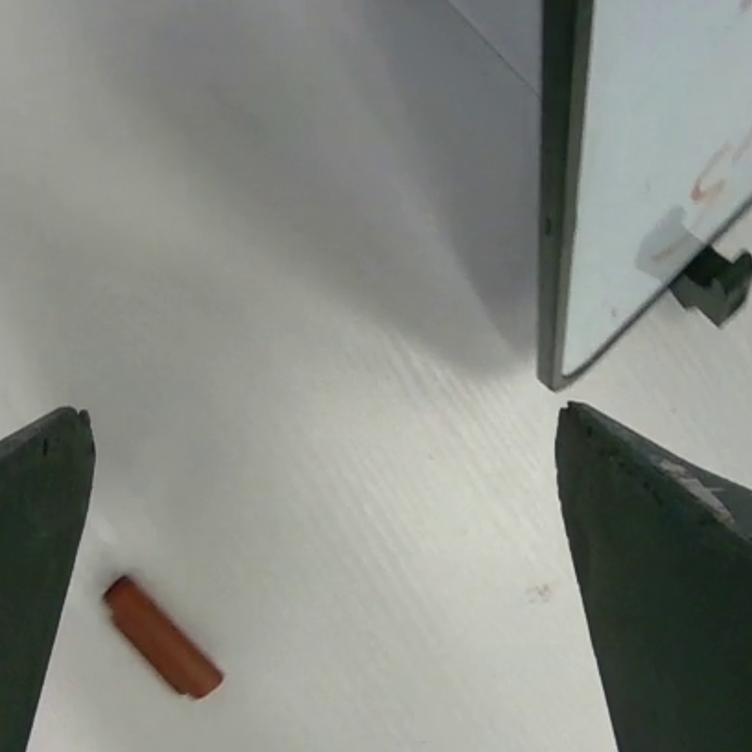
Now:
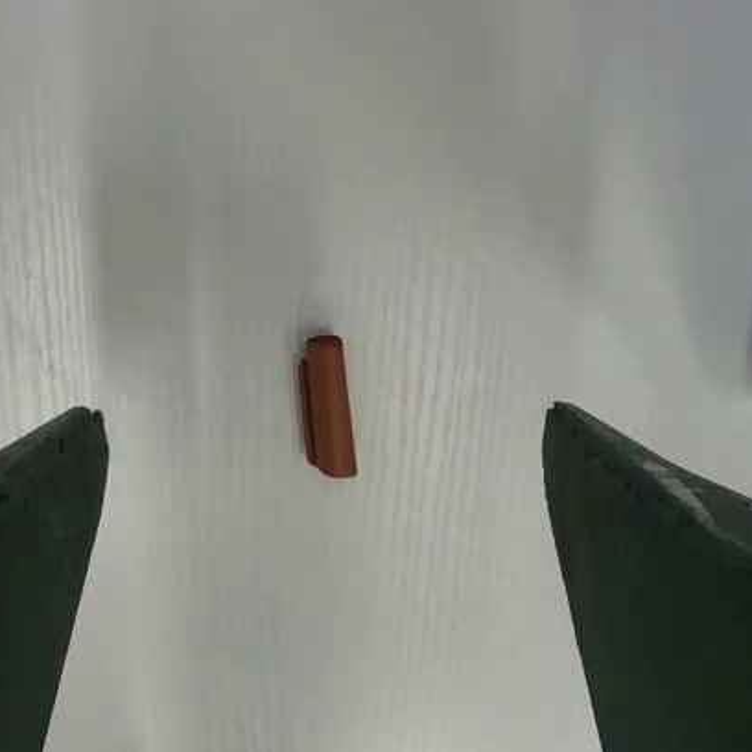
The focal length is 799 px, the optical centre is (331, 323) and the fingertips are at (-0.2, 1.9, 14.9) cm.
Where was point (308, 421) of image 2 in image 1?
[150, 659]
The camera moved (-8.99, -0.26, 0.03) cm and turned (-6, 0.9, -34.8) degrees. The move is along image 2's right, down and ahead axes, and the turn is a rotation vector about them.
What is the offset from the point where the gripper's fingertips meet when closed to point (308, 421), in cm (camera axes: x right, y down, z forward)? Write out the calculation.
In image 1: (150, 659)
Lens distortion: small
With the camera's turn undone = (150, 659) rotated by (6, -0.9, 34.8) degrees = (11, 410)
Shift in x = 11 - 308 = -297 px
Pixels from centre = 11 - 331 = -320 px
Depth = (focal length * move right - pixels from centre * move ahead) / shift = (799 * (-8.99) - (-320) * 0.03) / (-297) = (-7183.01 - (-9.6)) / (-297) = -7173.41 / (-297) = 24.2 cm
Right of the camera = (x - centre x) * depth / focal length = (308 - 331) * 24.2 / 799 = -0.7 cm
Down from the camera = (y - centre y) * depth / focal length = (421 - 323) * 24.2 / 799 = 3.0 cm
Offset = (right, down, depth) - fingertips = (-0.7, 3.0, 24.2) - (-0.2, 1.9, 14.9) = (-0.5, 1.1, 9.3) cm
Would closing now pinch that exact spot? no
